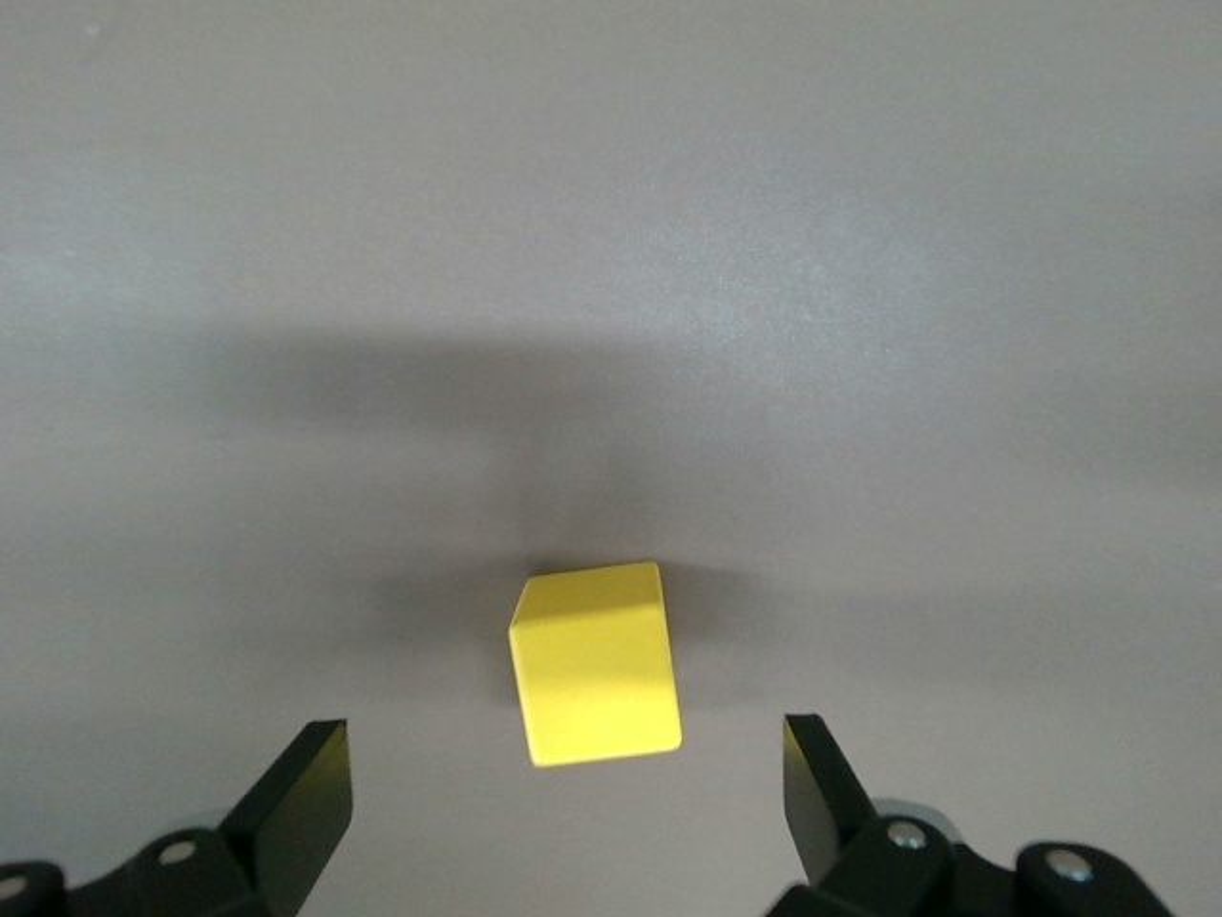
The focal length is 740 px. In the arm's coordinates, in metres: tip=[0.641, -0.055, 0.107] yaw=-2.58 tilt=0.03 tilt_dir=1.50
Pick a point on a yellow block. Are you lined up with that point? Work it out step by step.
Yellow block: pixel (587, 629)
Spot straight below the gripper: (582, 627)
Error right in the picture ~ 0.002 m
Error up in the picture ~ -0.001 m
Picture right, in the arm's axes = (cos(yaw), sin(yaw)) = (cos(-2.58), sin(-2.58)) = (-0.846, -0.533)
Picture up, in the arm's axes = (-sin(yaw), cos(yaw)) = (0.533, -0.846)
Move = error right * picture right + error up * picture up = 0.002 * (-0.846, -0.533) + (-0.001) * (0.533, -0.846) = (-0.002, 0.000) m
Target = tip + move = (0.641, -0.055) + (-0.002, 0.000) = (0.639, -0.055) m
Distance to move = sqrt((-0.002)**2 + 0.000**2) = 0.002 m
Lined up (within 0.02 m)? 0.002 < 0.02, so yes
